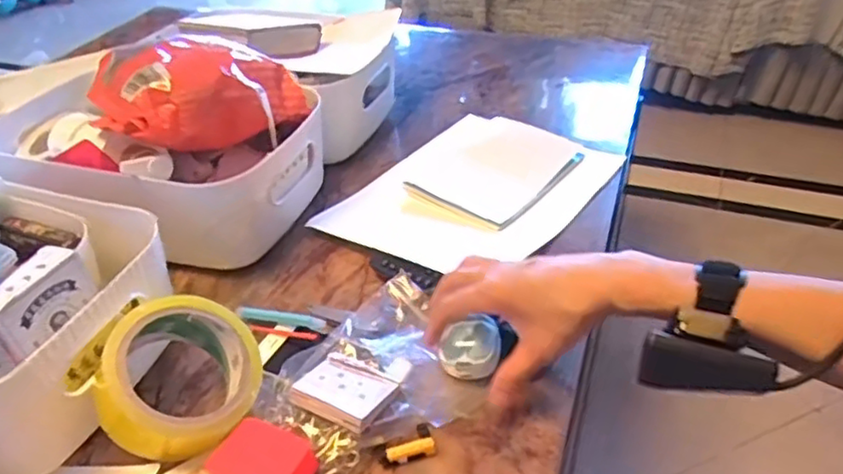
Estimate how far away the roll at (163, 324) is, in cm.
44.4
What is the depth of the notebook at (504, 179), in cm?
70.6
